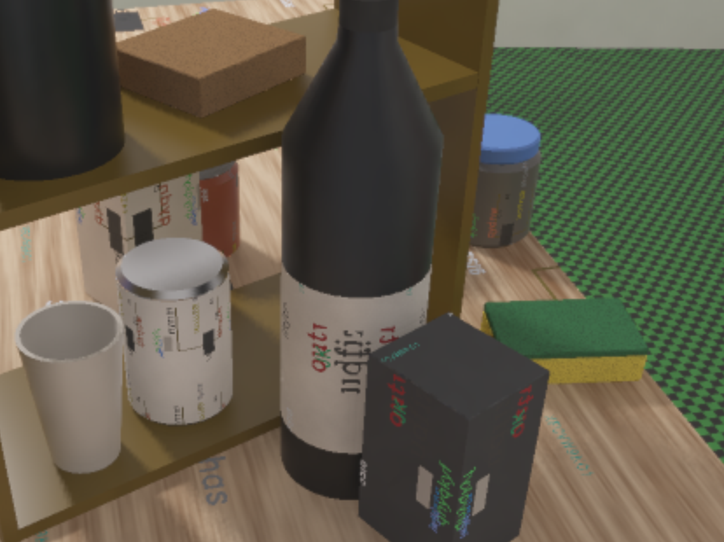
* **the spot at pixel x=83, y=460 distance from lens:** 65.7 cm
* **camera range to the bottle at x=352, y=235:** 56.9 cm
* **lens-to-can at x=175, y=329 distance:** 66.2 cm
